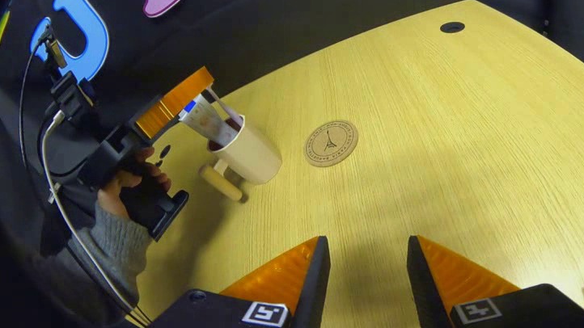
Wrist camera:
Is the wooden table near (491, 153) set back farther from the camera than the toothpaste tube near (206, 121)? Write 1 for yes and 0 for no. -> 0
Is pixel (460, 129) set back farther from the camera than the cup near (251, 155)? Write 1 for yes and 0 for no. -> 0
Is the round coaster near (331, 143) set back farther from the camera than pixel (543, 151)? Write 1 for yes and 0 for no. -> 1
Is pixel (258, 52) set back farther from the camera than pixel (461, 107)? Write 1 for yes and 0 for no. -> 1
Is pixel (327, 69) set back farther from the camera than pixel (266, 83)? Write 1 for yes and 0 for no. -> 0
